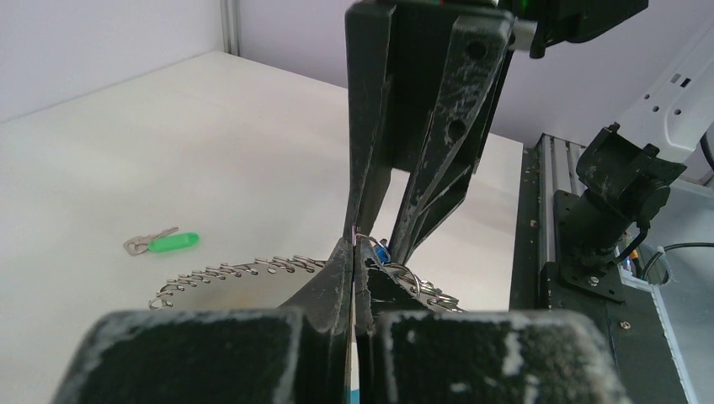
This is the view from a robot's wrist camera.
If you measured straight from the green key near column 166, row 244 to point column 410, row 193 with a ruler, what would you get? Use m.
0.306 m
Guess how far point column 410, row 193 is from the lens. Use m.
0.167 m
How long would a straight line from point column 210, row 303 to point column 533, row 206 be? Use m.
0.491 m
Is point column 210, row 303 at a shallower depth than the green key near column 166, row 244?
Yes
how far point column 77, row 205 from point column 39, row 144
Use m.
0.152 m
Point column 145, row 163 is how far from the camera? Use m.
0.474 m
